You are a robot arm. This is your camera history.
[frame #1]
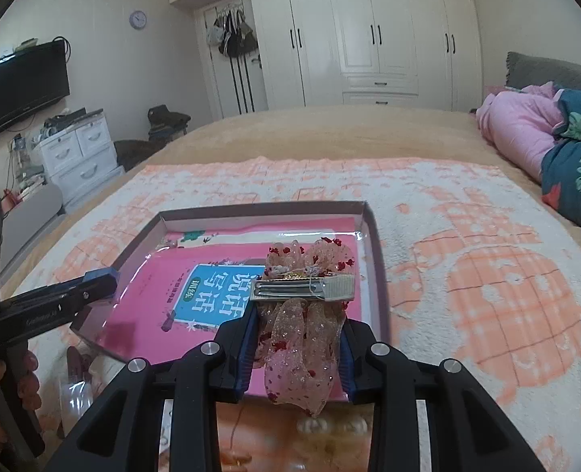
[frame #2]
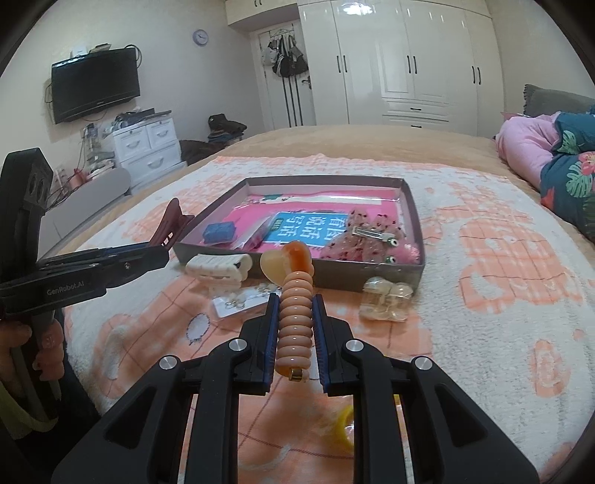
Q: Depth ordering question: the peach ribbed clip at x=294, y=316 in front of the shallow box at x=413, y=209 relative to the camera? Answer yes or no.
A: yes
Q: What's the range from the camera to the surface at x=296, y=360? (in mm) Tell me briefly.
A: Maybe 88 mm.
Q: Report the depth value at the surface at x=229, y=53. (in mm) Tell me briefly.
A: The surface at x=229, y=53 sits about 2122 mm away.
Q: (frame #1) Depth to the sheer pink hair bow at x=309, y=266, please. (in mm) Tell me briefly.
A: The camera is 117 mm from the sheer pink hair bow at x=309, y=266.
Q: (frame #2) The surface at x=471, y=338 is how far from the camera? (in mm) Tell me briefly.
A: It's roughly 136 mm from the lens.
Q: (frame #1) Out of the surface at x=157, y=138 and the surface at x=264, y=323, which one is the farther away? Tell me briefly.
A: Looks like the surface at x=157, y=138.
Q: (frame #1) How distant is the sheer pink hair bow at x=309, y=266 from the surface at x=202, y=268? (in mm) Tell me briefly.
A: That's roughly 199 mm.
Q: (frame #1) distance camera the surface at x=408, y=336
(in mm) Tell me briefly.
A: It's about 174 mm away.
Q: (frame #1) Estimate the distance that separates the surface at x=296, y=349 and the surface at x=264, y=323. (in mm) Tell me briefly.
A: About 20 mm.
